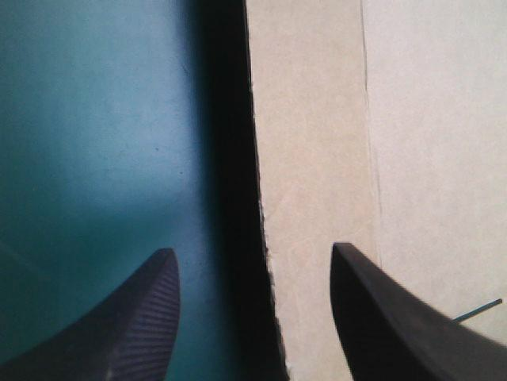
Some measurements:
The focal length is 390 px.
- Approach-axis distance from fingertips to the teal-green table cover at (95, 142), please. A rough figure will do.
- 6 centimeters.
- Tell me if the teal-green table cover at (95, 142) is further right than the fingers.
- No.
